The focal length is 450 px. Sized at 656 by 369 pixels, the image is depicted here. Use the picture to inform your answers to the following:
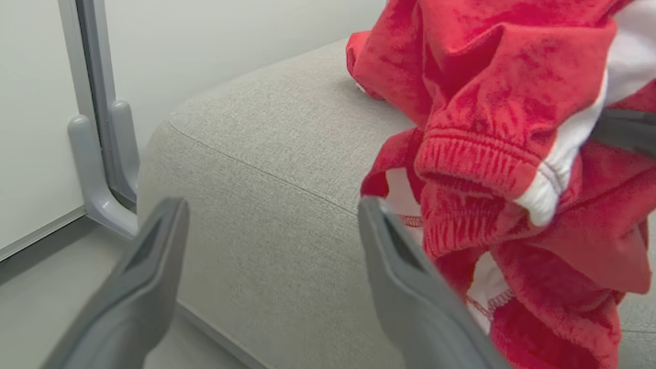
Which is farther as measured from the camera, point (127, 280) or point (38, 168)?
point (38, 168)

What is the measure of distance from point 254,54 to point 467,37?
89.1cm

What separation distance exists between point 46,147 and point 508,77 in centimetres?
69.1

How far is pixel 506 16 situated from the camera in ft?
0.548

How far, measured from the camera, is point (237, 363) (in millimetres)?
620

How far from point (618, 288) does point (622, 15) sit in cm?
10.3

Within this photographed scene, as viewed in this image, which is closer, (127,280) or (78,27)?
(127,280)

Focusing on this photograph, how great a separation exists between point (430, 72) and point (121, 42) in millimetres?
663

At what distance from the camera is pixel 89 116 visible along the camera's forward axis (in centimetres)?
69.1

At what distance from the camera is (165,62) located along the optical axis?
2.586 ft

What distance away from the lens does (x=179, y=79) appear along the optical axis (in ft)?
2.729

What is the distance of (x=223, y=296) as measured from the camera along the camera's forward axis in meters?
0.477

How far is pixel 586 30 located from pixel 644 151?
0.152 feet

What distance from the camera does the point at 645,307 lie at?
31.3cm

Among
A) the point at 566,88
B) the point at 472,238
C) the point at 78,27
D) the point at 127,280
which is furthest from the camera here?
the point at 78,27

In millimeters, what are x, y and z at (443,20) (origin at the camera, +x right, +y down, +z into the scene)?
(42, -60, 167)

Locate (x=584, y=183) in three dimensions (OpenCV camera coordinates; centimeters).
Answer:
(9.5, -0.1, 17.3)

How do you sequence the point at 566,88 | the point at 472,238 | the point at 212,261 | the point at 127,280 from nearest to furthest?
the point at 127,280 < the point at 566,88 < the point at 472,238 < the point at 212,261

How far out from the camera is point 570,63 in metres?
0.149

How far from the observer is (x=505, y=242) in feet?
0.634

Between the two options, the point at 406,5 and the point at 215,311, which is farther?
the point at 215,311

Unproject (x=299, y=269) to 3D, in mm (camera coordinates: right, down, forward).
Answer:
(-25, 74, 394)

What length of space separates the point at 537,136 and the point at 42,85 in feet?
2.200
